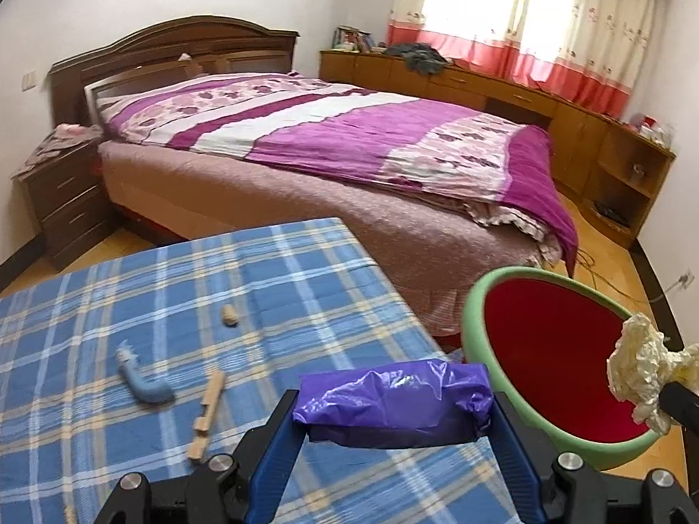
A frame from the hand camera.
> Estimate how far from the lens the purple bag is. Report lengths in cm. Just the number.
11.0
> need width of the purple bag
Report lengths in cm. Just the number.
3.0
